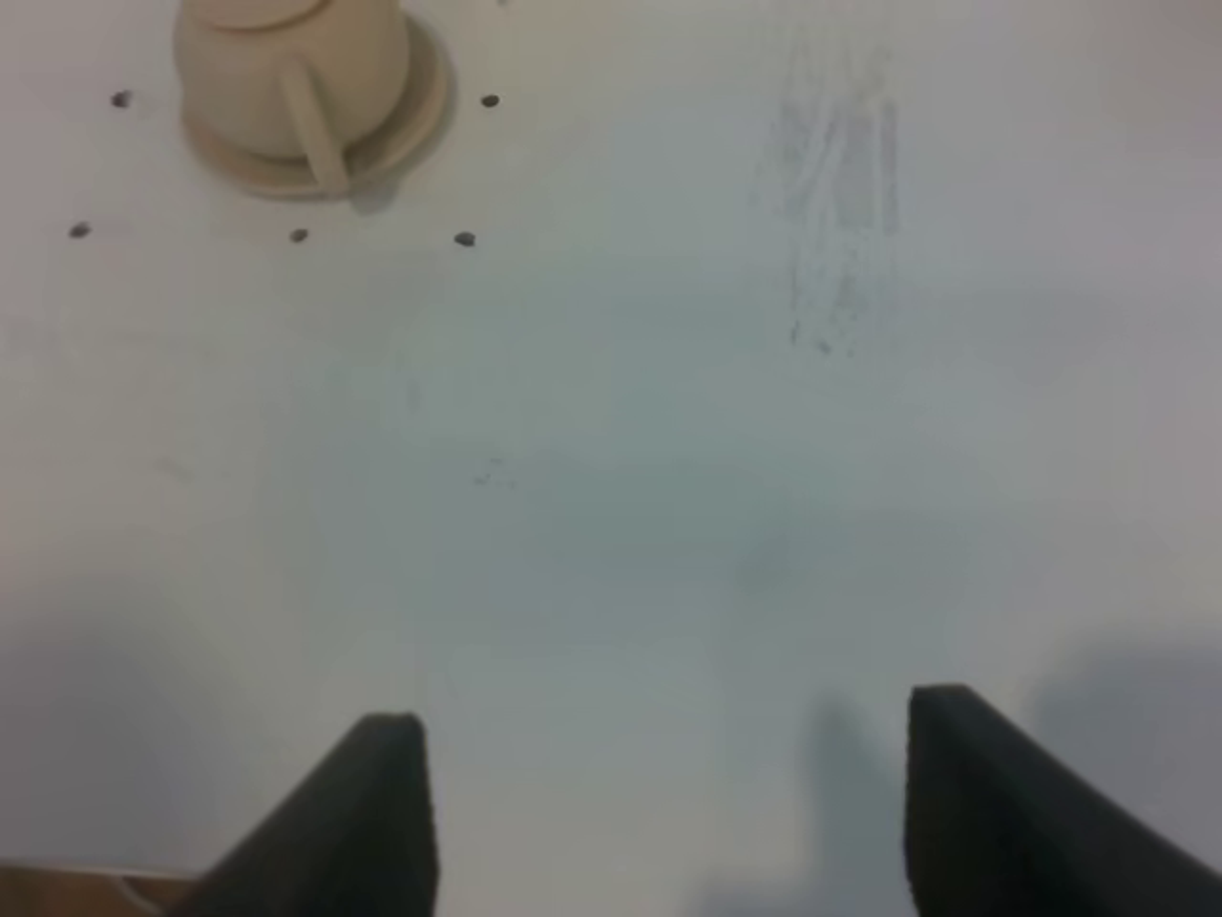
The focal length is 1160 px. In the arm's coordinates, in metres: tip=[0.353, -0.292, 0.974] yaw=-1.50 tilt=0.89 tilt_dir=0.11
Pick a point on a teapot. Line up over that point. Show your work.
Teapot: at (296, 58)
Spot straight below the gripper: below the picture
Offset right in the picture: about -0.114 m
Offset up in the picture: about 0.291 m
Picture right, in the arm's axes = (cos(yaw), sin(yaw)) = (cos(-1.50), sin(-1.50)) = (0.071, -0.997)
Picture up, in the arm's axes = (-sin(yaw), cos(yaw)) = (0.997, 0.071)
Move = offset right * picture right + offset up * picture up = -0.114 * (0.071, -0.997) + 0.291 * (0.997, 0.071) = (0.282, 0.134) m
Goal = tip + move = (0.353, -0.292) + (0.282, 0.134) = (0.635, -0.158) m
Length of the move = sqrt(0.282^2 + 0.134^2) = 0.312 m
Lined up before moving (within 0.02 m)? 0.312 >= 0.02, so no
